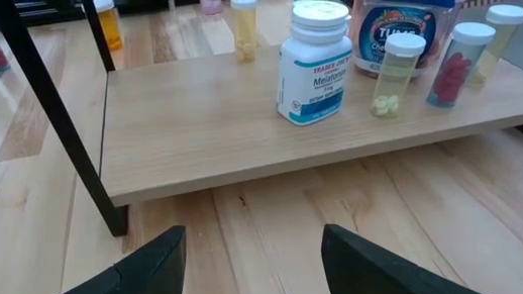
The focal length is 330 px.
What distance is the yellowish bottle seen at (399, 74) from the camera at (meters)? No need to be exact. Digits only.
0.25
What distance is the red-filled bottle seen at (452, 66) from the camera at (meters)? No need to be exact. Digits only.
0.26
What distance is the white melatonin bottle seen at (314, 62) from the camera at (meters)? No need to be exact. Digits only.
0.24
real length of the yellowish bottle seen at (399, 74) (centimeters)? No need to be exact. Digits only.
6
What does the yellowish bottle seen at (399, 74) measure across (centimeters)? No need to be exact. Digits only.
2
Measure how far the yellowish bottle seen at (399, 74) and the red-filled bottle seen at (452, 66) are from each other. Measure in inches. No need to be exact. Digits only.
2
